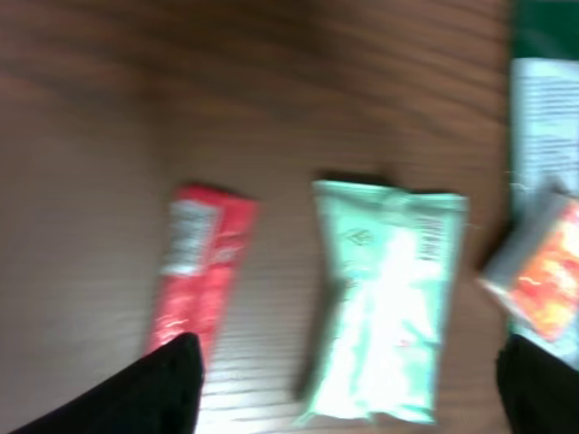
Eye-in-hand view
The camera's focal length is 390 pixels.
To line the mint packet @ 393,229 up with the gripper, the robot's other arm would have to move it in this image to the left.
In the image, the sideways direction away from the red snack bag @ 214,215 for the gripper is right.
